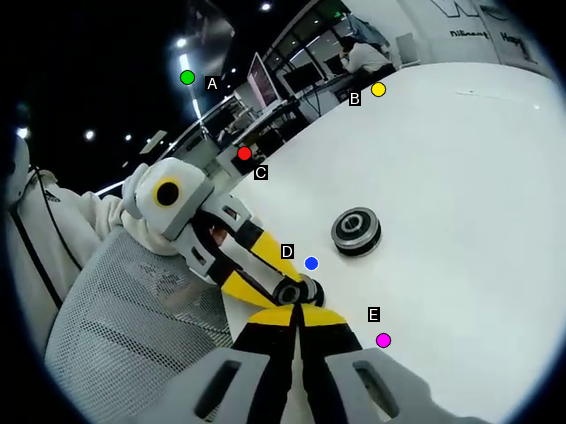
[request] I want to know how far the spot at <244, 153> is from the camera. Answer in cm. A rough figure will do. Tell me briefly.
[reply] The spot at <244, 153> sits 345 centimetres from the camera.
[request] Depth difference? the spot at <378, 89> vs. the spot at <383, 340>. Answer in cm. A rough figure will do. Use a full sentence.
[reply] The range offset of the spot at <378, 89> beyond the spot at <383, 340> is 42 centimetres.
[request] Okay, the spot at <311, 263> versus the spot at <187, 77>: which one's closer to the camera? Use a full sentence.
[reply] Of the two, the spot at <311, 263> and the spot at <187, 77>, the one nearest the camera is the spot at <311, 263>.
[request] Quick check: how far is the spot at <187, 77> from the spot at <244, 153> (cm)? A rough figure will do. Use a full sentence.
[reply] The actual distance between the spot at <187, 77> and the spot at <244, 153> is close to 202 centimetres.
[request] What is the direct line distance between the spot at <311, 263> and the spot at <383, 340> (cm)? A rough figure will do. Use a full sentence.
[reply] A string stretched from the spot at <311, 263> to the spot at <383, 340> would measure 10 centimetres.
